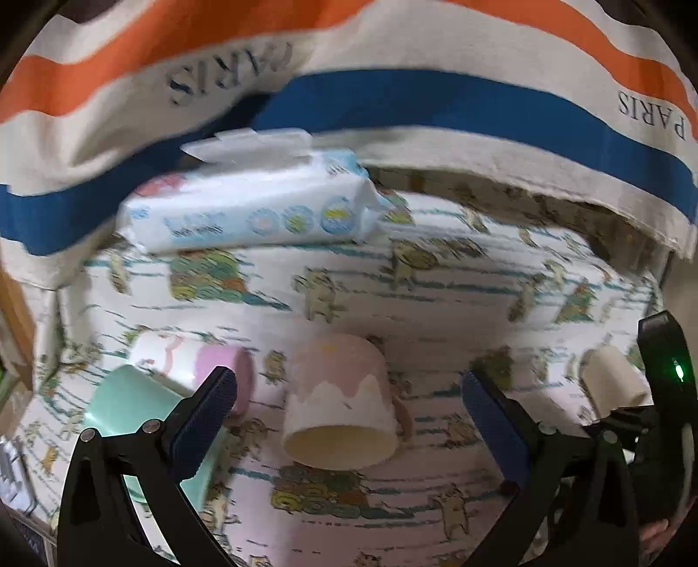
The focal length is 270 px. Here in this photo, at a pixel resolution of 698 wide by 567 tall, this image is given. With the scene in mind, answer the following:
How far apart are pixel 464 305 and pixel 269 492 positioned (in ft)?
0.742

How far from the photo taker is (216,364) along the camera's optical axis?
0.193 m

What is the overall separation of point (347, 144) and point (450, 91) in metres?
0.115

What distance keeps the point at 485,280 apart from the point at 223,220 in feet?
0.692

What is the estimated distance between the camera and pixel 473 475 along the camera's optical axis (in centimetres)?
17.1

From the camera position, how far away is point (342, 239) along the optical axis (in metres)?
0.191

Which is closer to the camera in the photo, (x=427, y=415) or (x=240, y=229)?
(x=240, y=229)

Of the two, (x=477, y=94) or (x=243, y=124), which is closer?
(x=477, y=94)

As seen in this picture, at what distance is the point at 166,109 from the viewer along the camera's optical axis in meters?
0.137

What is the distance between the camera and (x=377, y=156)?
0.250 m

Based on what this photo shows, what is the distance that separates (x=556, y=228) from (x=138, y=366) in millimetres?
526

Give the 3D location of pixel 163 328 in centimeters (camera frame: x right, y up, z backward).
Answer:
(-18.9, -4.5, -22.3)

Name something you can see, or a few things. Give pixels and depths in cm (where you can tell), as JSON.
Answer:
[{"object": "baby wipes pack", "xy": [253, 210], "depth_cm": 16.3}, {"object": "mint cup", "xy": [131, 406], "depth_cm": 11.5}, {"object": "green light", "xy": [679, 372]}, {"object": "cat-print cloth", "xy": [436, 284], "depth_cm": 21.1}]

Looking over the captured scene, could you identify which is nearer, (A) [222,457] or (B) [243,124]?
(A) [222,457]

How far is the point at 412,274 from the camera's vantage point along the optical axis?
206 millimetres

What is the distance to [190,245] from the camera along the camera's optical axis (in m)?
0.174

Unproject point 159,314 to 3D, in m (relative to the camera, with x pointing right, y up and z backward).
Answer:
(-0.183, -0.028, -0.211)

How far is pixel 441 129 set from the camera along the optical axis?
0.722 ft
